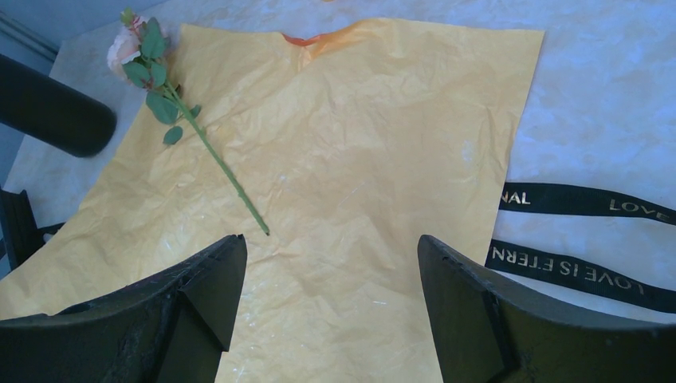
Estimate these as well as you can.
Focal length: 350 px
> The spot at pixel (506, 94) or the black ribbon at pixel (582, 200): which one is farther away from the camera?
the spot at pixel (506, 94)
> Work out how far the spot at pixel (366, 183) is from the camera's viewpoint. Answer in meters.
0.348 m
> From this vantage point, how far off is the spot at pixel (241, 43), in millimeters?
500 mm
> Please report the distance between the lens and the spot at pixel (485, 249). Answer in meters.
0.284 m
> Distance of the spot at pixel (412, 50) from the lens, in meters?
0.363 m
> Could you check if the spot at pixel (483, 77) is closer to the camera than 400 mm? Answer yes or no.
yes
